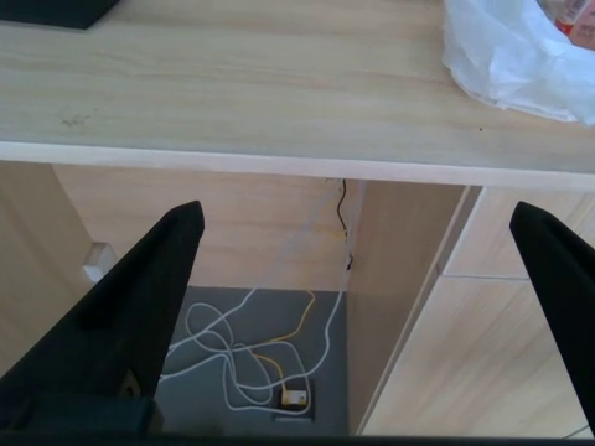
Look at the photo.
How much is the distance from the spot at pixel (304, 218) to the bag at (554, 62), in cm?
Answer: Between the spot at pixel (304, 218) and the bag at (554, 62), the distance is 77.5 cm.
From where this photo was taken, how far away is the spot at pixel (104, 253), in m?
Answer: Seen from the camera, the spot at pixel (104, 253) lies at a depth of 1.151 m.
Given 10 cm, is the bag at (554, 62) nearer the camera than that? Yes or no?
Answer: no
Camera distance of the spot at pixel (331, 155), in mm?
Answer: The spot at pixel (331, 155) sits 326 mm from the camera.
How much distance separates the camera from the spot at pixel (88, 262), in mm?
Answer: The distance from the camera to the spot at pixel (88, 262) is 1129 mm.
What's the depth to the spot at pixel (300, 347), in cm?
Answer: Looking through the camera, the spot at pixel (300, 347) is about 118.9 cm away.
